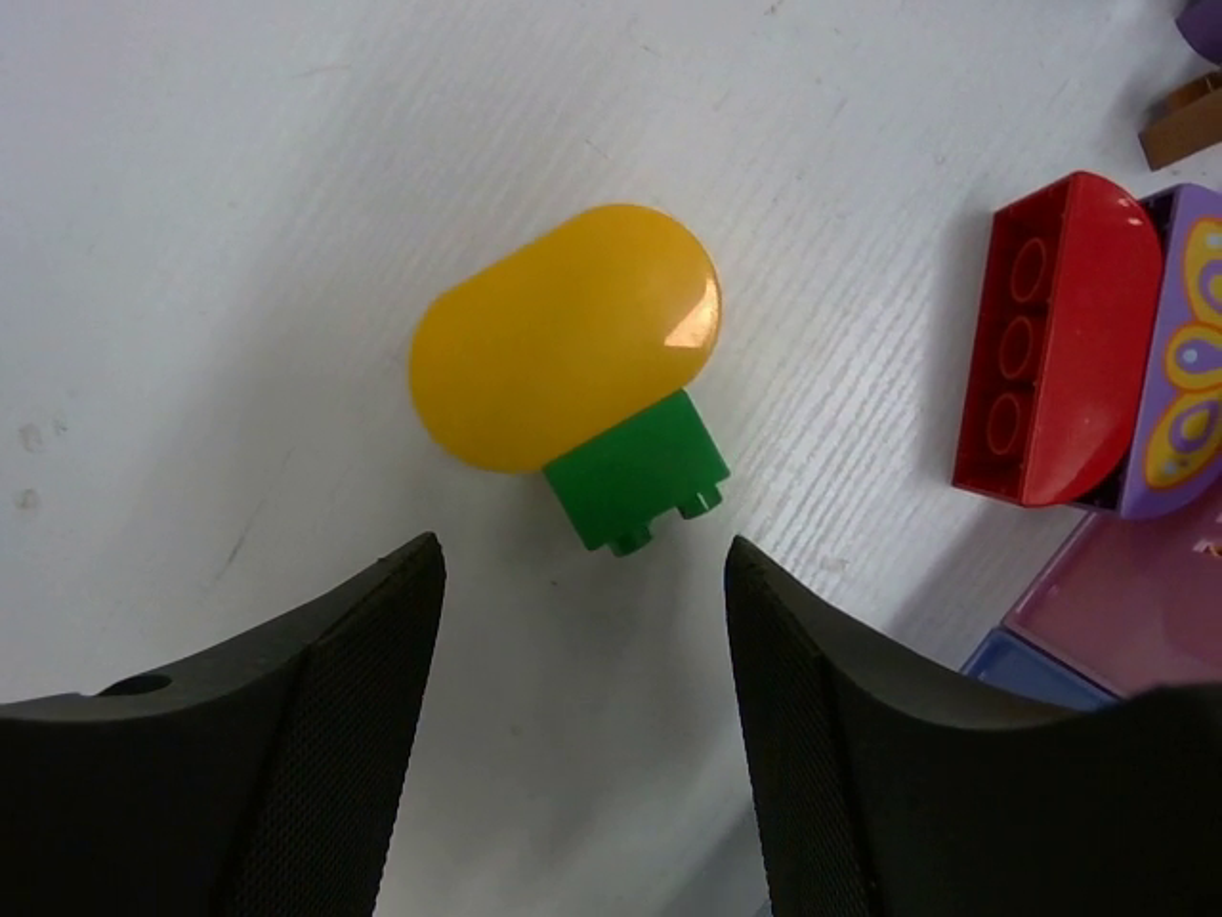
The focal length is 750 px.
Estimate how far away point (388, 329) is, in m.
0.175
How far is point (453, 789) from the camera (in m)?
0.186
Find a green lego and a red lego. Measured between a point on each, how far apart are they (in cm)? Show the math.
Green lego: at (655, 463), depth ≈ 14.5 cm
Red lego: at (1075, 253), depth ≈ 13.8 cm
Gap across the image ≈ 8.7 cm
Depth gap = 14.5 - 13.8 = 0.7 cm
Distance = √(gap across the image² + depth gap²) = √(8.7² + 0.7²) = 8.7 cm
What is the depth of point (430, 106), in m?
0.170
